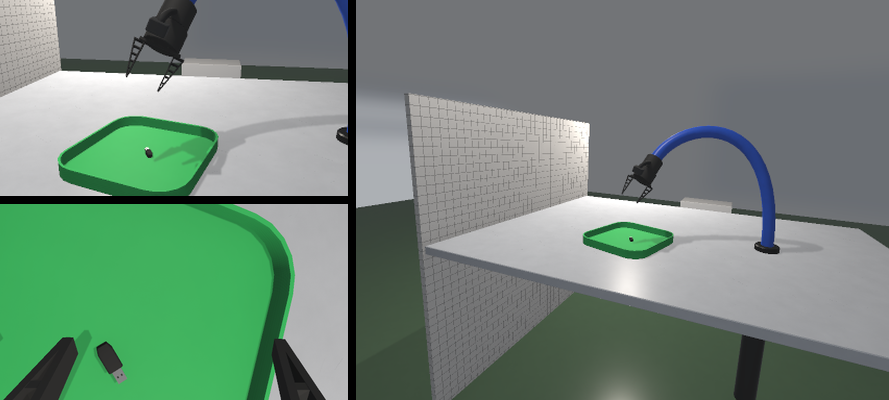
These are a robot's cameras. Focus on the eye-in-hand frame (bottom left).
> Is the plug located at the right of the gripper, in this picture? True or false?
False.
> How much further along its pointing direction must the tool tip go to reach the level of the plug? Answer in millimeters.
106 millimeters.
